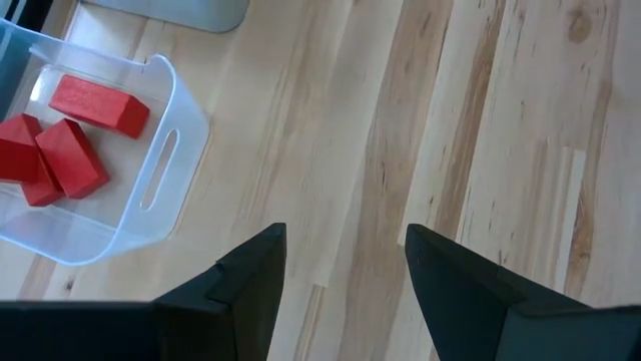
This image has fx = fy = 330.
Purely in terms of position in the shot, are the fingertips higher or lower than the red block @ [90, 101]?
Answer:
lower
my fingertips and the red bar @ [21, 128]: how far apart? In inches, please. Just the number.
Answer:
12.2
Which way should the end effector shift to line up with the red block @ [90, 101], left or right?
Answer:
left
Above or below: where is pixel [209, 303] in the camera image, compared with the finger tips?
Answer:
below
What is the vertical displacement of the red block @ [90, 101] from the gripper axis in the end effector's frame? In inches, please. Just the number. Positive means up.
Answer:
+1.2
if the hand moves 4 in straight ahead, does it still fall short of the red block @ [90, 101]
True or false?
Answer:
true
